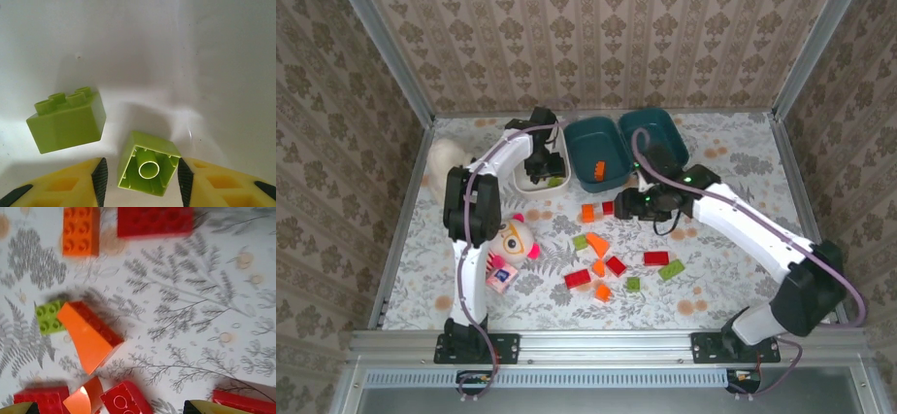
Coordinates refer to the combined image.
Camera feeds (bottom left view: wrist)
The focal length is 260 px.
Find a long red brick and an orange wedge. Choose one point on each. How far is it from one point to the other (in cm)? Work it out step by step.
Long red brick: pixel (154, 215), depth ≈ 21.9 cm
Orange wedge: pixel (90, 334), depth ≈ 24.0 cm
Difference across the image ≈ 11.7 cm
Depth difference = 24.0 - 21.9 = 2.1 cm
Total distance = √(difference across the image² + depth difference²) = √(11.7² + 2.1²) = 11.9 cm
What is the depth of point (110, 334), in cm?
25.4
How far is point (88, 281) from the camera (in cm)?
27.1
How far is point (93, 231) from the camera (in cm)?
24.6
